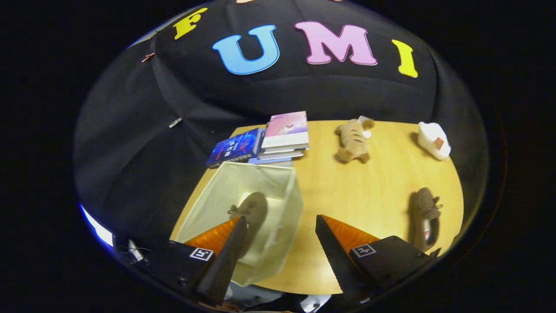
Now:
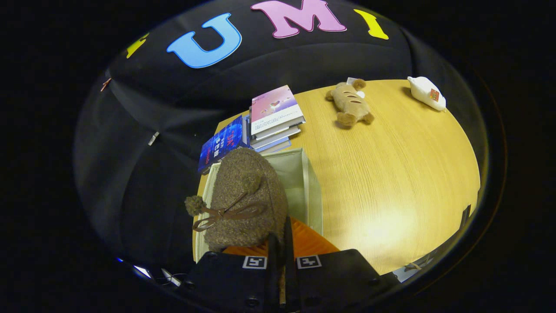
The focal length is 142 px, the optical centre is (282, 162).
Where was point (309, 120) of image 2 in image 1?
[314, 147]
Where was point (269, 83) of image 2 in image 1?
[291, 105]
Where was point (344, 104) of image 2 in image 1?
[347, 140]
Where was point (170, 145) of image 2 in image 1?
[187, 133]
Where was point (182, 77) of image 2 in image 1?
[218, 75]
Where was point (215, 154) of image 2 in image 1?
[226, 154]
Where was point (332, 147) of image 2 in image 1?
[324, 175]
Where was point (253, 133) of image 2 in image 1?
[263, 146]
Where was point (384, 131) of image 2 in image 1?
[375, 172]
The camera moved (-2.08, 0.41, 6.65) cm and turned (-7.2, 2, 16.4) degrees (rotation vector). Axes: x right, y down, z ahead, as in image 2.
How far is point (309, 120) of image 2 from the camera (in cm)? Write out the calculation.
In image 1: (314, 147)
Lens distortion: too large to triangulate
Depth by eye ≈ 48.0 cm
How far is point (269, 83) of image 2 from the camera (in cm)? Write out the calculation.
In image 1: (291, 105)
Lens distortion: too large to triangulate
Depth by eye ≈ 58.4 cm
